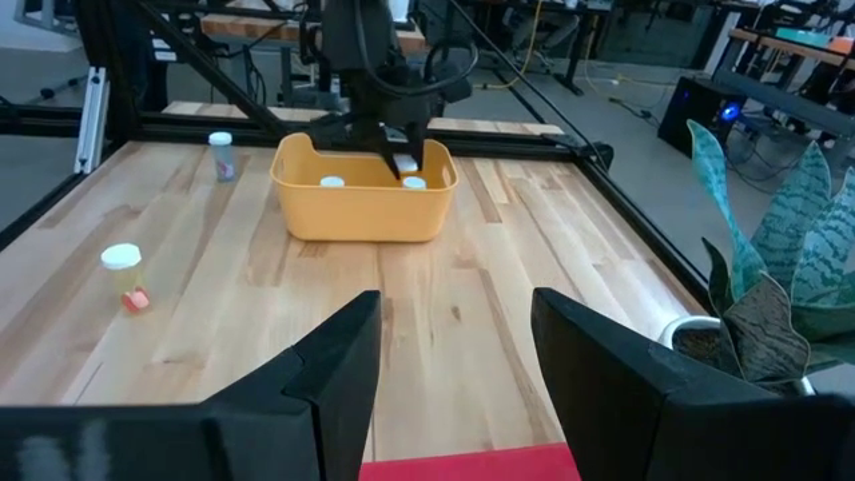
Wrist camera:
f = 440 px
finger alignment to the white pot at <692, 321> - right: 19.6 centimetres / down: 12.4 centimetres
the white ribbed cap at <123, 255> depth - 35.1 centimetres
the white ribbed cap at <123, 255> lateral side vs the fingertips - left
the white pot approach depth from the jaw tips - 19.7 centimetres
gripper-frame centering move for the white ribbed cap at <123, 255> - left: 25.6 centimetres / down: 8.2 centimetres
